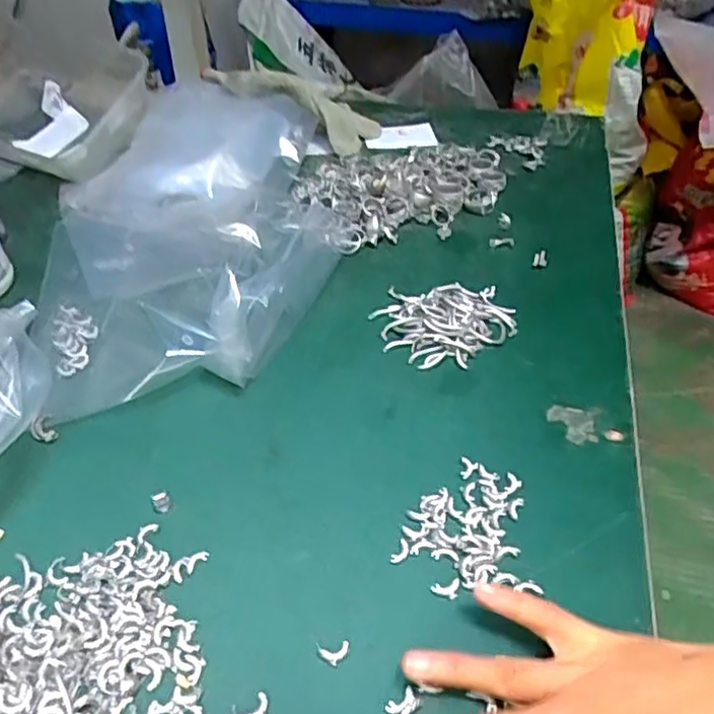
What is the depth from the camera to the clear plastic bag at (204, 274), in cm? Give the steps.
Edge pixels: (306, 112), (46, 417)
Real size across the line of sight ~ 33.9 cm
Apparent size = sqrt((306 - 46)**2 + (417 - 112)**2) = 401 px
Focal length ~ 670 px
Depth = focal length * real size / apparent size = 670 * 33.9 / 401 = 56.6 cm
